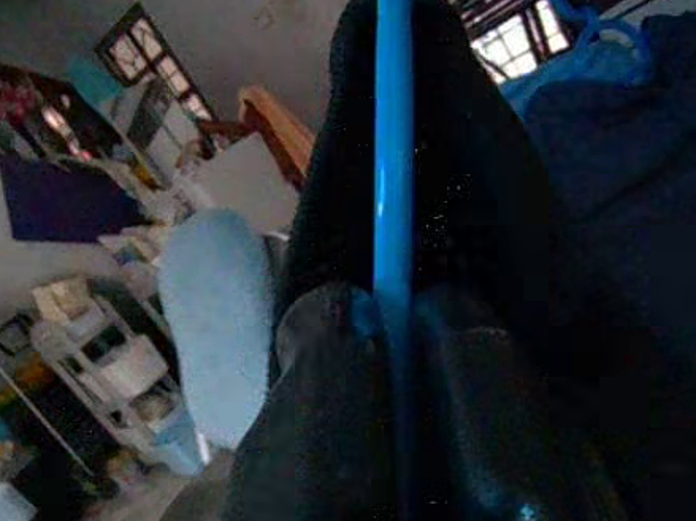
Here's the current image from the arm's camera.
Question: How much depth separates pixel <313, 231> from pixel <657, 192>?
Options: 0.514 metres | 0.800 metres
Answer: 0.514 metres

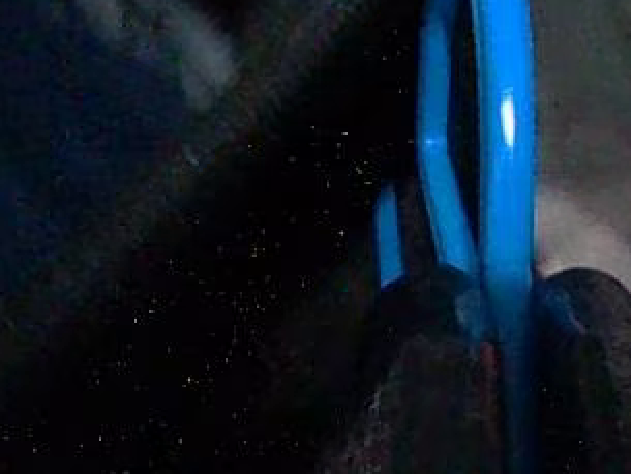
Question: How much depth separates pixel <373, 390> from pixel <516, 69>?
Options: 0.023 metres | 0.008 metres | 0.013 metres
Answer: 0.023 metres

